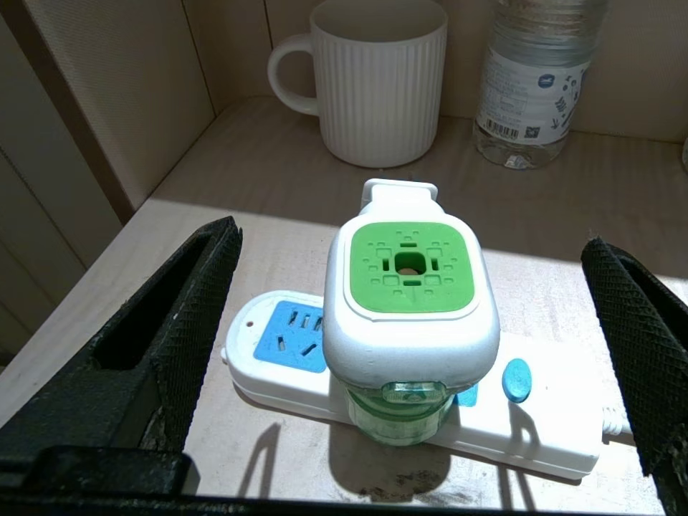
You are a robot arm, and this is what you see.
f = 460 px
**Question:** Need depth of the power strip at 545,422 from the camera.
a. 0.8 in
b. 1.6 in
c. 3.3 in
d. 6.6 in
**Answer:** d

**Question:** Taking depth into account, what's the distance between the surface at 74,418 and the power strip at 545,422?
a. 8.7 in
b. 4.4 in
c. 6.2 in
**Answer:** c

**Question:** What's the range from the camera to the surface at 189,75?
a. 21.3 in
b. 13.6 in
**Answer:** b

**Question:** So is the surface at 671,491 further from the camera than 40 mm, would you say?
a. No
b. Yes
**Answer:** b

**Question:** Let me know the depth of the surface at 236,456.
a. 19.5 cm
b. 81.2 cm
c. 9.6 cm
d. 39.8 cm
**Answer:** a

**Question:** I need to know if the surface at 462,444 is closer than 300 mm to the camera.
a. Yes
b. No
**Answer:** a

